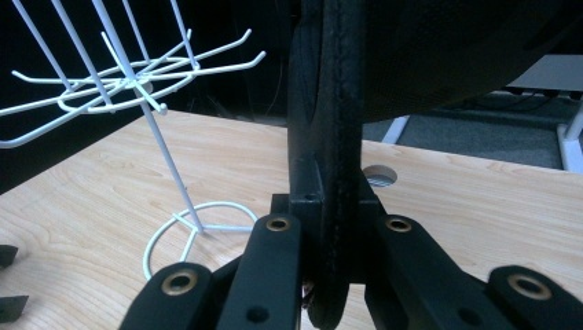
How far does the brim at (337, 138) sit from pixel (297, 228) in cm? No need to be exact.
3

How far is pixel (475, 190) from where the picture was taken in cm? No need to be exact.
38

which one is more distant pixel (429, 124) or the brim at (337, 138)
pixel (429, 124)

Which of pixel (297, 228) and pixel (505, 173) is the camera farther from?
pixel (505, 173)

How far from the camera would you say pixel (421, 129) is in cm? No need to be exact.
171

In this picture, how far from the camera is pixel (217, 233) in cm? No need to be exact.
37

